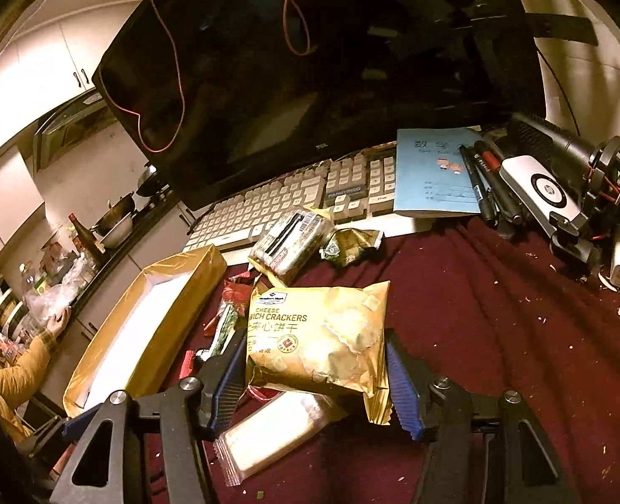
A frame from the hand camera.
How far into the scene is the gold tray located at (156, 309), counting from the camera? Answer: Approximately 37.3 centimeters.
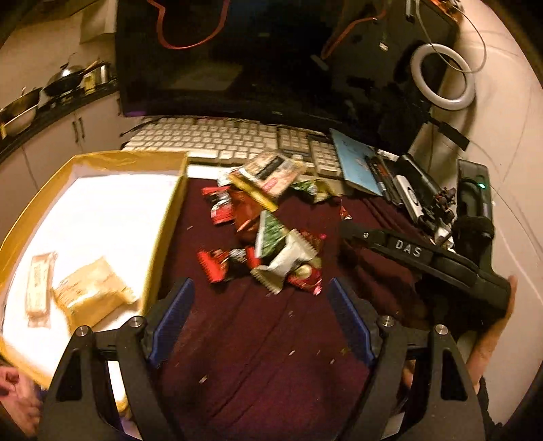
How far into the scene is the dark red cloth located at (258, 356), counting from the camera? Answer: Approximately 14.4 centimeters.
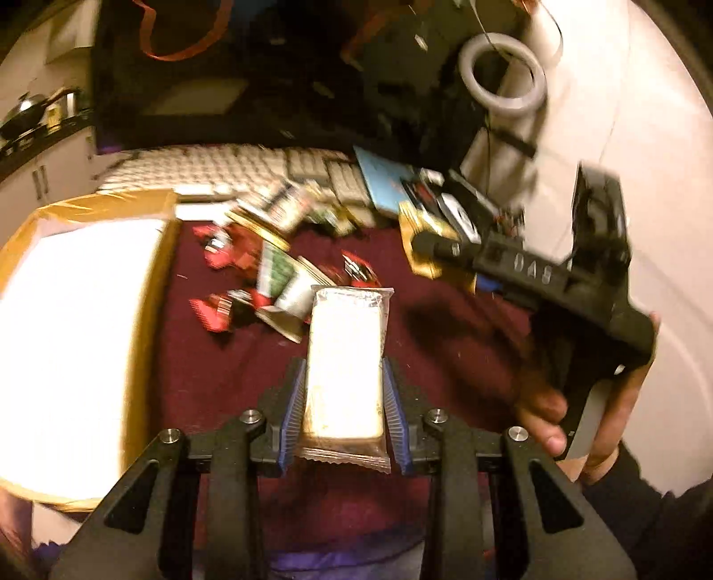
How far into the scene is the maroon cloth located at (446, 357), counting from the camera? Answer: Approximately 22.4 centimeters.
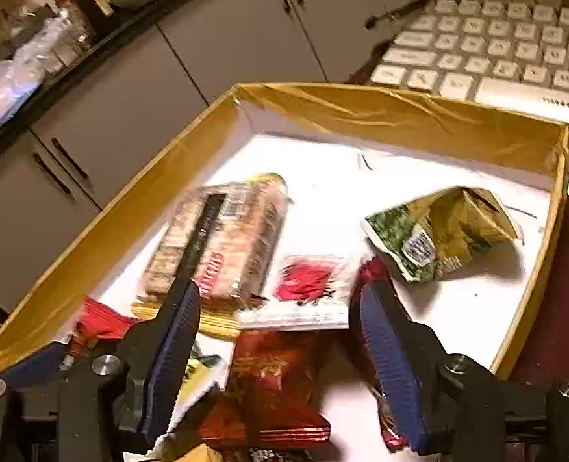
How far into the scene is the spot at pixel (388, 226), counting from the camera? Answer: Approximately 17.8 centimeters.
